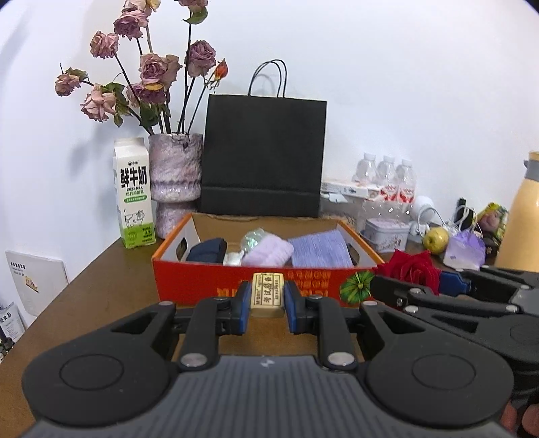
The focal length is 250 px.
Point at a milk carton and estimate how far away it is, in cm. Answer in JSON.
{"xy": [131, 160], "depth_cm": 44.3}
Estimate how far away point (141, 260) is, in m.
0.442
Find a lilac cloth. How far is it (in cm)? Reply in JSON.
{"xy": [322, 250], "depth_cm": 40.8}
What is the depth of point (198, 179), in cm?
53.0
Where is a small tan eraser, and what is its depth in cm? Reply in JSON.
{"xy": [266, 289], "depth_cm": 13.3}
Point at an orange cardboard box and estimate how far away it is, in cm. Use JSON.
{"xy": [182, 282], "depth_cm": 31.5}
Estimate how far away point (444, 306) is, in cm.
10.2
